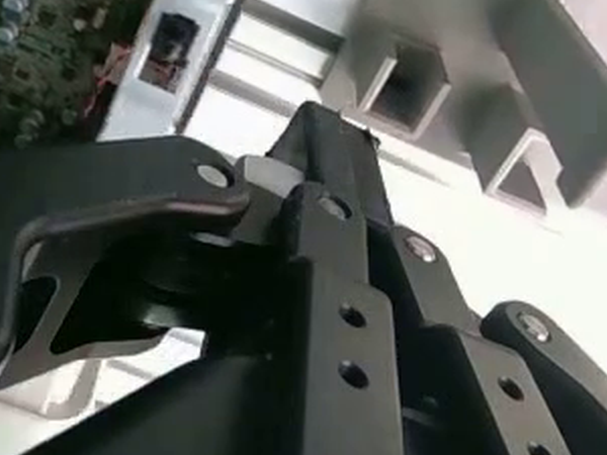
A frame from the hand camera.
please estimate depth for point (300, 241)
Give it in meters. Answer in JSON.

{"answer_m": 0.11}

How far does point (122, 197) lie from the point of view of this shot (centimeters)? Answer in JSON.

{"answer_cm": 10}

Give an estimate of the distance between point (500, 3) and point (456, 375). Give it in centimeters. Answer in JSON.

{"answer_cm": 28}

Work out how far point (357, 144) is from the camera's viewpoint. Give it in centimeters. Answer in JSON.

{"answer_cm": 16}

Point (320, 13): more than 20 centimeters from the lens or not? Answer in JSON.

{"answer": true}

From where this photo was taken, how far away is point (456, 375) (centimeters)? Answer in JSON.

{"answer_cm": 10}

